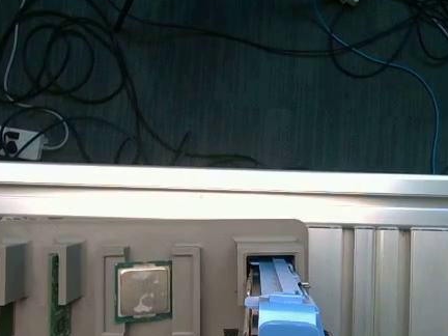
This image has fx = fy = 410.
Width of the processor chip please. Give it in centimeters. Roughly 3.3 centimeters
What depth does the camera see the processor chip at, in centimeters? Roughly 25.6 centimeters
